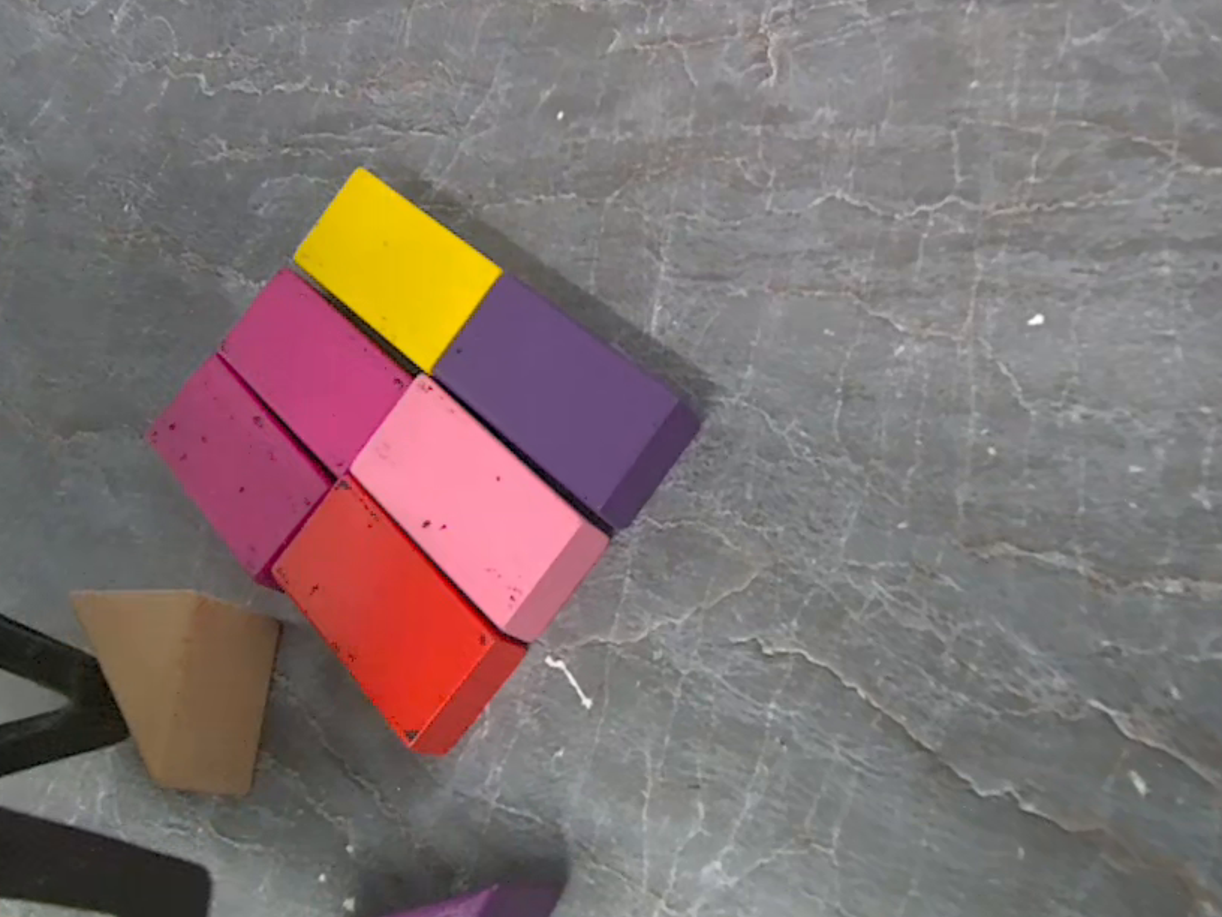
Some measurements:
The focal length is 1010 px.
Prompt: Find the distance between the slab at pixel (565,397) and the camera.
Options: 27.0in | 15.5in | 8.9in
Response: 8.9in

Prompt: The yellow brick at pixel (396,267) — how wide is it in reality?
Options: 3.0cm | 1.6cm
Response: 3.0cm

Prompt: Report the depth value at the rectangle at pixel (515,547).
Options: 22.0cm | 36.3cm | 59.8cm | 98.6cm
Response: 22.0cm

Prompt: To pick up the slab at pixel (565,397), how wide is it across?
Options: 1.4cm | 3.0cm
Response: 3.0cm

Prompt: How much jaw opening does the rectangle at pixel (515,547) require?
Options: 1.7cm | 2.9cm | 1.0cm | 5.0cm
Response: 2.9cm

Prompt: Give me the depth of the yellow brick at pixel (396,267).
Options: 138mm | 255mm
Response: 255mm

